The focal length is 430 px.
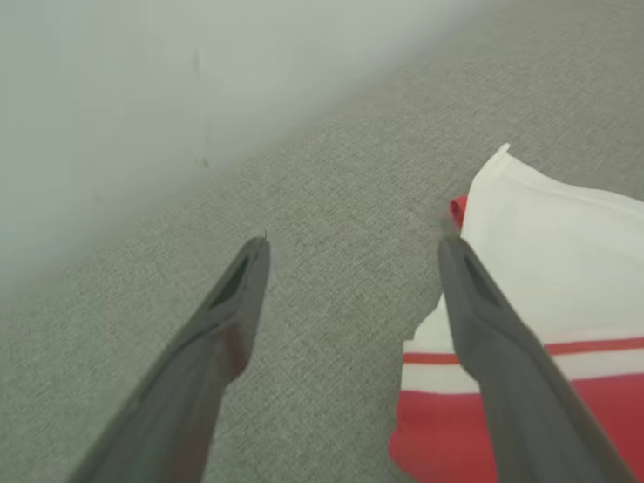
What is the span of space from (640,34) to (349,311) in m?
0.350

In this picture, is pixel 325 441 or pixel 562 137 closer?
pixel 325 441

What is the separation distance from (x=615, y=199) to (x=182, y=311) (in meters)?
0.222

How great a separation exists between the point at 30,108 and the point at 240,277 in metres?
0.298

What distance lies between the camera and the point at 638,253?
0.182m

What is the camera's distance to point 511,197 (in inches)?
8.37

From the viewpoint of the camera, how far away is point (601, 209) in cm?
19.8

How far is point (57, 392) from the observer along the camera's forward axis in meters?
0.186

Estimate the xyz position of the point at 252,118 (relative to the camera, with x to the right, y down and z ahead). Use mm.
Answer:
(-70, -125, 427)

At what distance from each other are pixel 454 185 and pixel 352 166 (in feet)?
0.210

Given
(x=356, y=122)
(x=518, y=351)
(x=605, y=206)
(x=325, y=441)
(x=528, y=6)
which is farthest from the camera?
(x=528, y=6)

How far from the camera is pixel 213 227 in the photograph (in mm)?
243

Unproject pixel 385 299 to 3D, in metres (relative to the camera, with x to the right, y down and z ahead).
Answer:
(0.029, 0.026, 0.190)

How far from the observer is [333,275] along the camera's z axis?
0.669 feet

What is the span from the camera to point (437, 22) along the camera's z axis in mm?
522

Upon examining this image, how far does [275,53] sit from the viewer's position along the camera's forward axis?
1.324 ft

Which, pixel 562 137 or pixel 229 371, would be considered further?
pixel 562 137

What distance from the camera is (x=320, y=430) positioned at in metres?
0.158

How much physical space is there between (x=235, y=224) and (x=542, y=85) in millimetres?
235

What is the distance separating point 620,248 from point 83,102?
0.364 m

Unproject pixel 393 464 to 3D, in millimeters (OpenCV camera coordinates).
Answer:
(25, 79, 147)

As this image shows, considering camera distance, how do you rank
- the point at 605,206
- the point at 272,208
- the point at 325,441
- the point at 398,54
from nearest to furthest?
the point at 325,441
the point at 605,206
the point at 272,208
the point at 398,54

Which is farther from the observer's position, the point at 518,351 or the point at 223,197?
the point at 223,197
